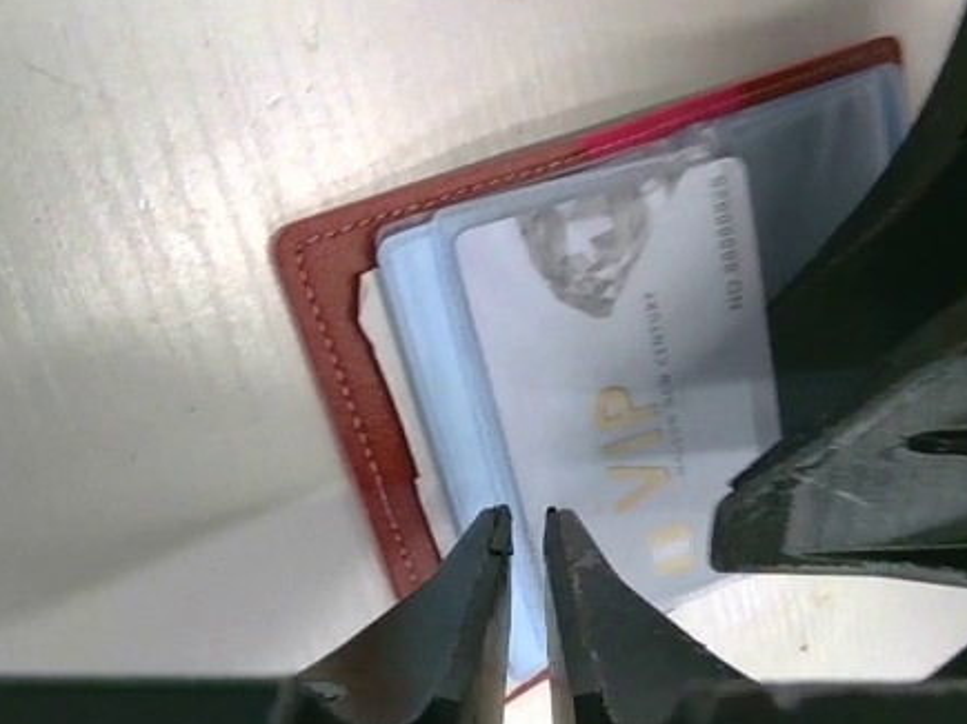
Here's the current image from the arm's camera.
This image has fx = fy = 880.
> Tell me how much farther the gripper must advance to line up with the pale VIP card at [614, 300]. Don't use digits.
four centimetres
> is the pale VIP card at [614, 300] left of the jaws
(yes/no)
no
